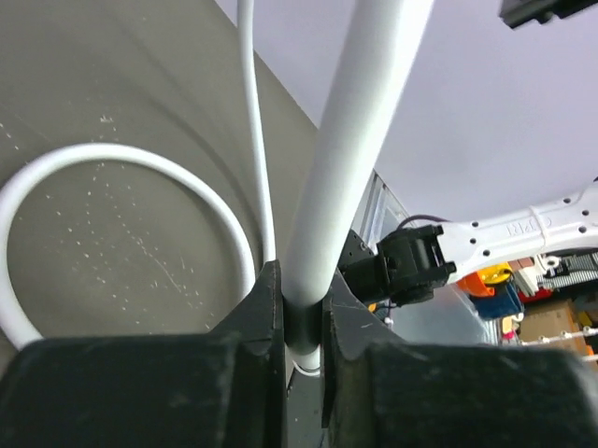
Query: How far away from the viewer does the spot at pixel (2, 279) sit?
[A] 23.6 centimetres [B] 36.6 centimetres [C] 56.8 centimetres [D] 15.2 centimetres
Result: [A]
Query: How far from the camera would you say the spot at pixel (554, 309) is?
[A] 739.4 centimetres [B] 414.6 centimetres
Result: [B]
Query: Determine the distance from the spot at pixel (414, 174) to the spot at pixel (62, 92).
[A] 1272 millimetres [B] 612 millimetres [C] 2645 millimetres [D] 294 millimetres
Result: [B]
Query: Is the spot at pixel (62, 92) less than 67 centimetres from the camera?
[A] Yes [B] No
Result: [A]
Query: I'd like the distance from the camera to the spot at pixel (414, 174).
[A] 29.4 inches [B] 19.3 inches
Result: [A]
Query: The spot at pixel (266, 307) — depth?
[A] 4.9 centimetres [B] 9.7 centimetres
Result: [B]
